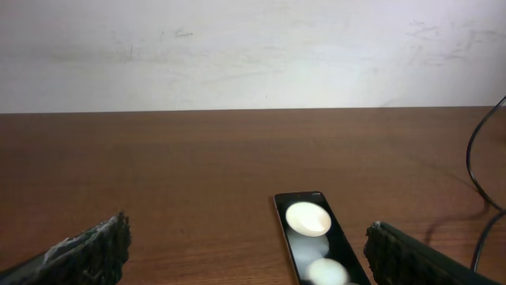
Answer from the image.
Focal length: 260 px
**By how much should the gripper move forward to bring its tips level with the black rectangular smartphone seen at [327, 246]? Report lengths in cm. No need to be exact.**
about 14 centimetres

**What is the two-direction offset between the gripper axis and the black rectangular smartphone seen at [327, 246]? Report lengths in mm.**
right by 85 millimetres, then down by 161 millimetres

